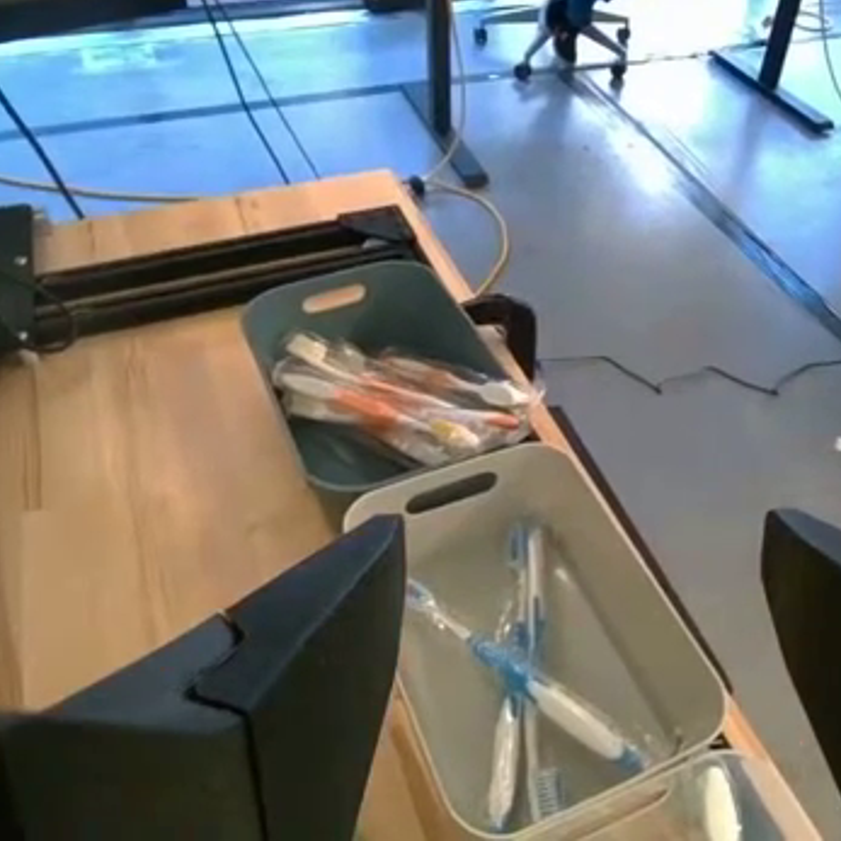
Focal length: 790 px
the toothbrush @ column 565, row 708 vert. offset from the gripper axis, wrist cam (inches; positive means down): +8.8
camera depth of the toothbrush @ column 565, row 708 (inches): 15.4
